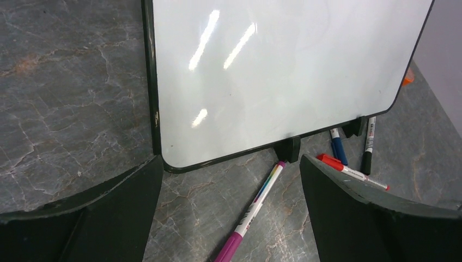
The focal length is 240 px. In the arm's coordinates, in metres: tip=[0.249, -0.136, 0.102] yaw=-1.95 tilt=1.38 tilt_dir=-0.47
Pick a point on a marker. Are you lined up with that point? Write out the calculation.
Marker: pixel (228, 250)
Going straight down, the gripper lands at: (190, 192)
Offset right in the image ≈ 0.037 m
Offset up in the image ≈ -0.050 m
Image right, in the arm's axes = (cos(yaw), sin(yaw)) = (cos(-1.95), sin(-1.95)) = (-0.370, -0.929)
Image up, in the arm's axes = (-sin(yaw), cos(yaw)) = (0.929, -0.370)
Move = offset right × image right + offset up × image up = 0.037 × (-0.370, -0.929) + (-0.050) × (0.929, -0.370) = (-0.060, -0.016) m
Goal = tip + move = (0.249, -0.136) + (-0.060, -0.016) = (0.189, -0.152) m
Distance to move = √((-0.060)² + (-0.016)²) = 0.062 m
Lined up (within 0.02 m)? 0.062 ≥ 0.02, so no
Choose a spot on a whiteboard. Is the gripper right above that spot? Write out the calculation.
Whiteboard: pixel (274, 68)
Going straight down, the gripper lands at: (190, 192)
Offset right in the image ≈ 0.048 m
Offset up in the image ≈ 0.102 m
Image right, in the arm's axes = (cos(yaw), sin(yaw)) = (cos(-1.95), sin(-1.95)) = (-0.370, -0.929)
Image up, in the arm's axes = (-sin(yaw), cos(yaw)) = (0.929, -0.370)
Move = offset right × image right + offset up × image up = 0.048 × (-0.370, -0.929) + 0.102 × (0.929, -0.370) = (0.077, -0.082) m
Goal = tip + move = (0.249, -0.136) + (0.077, -0.082) = (0.326, -0.218) m
Distance to move = √(0.077² + (-0.082)²) = 0.112 m
Lined up (within 0.02 m)? 0.112 ≥ 0.02, so no
